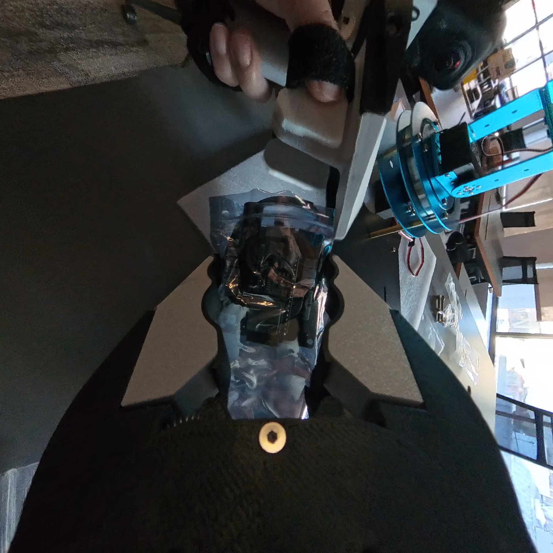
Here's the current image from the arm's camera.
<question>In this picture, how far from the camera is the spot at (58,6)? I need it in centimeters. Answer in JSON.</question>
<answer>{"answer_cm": 99.8}</answer>
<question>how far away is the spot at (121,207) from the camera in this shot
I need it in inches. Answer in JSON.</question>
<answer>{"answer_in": 4.9}</answer>
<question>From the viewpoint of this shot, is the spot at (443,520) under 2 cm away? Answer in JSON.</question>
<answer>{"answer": false}</answer>
